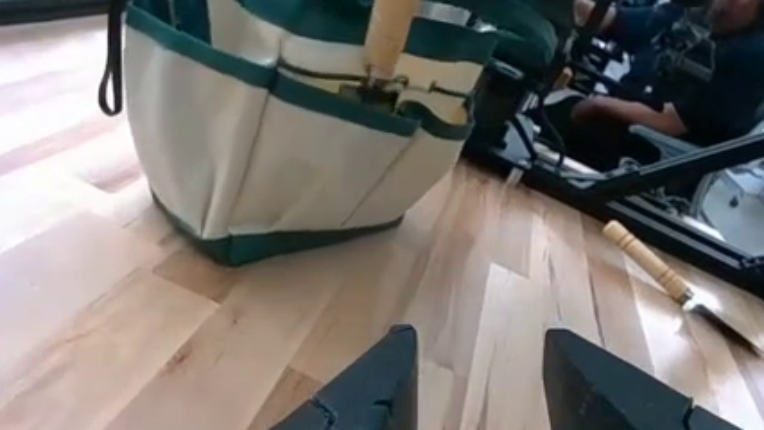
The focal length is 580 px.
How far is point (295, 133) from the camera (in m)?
0.275
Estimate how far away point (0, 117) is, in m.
0.339
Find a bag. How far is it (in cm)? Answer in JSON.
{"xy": [291, 169], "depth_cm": 29.1}
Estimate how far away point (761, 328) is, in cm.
56.1
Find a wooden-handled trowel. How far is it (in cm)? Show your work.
Pixel: (617, 233)
Edges: (606, 225), (740, 344)
Size in pixels = sqrt((740 - 606)^2 + (344 - 225)^2) = 179 px
True size: about 16.2 cm
Depth = focal length * true size / size in pixels = 580 * 16.2 / 179 = 52.5 cm
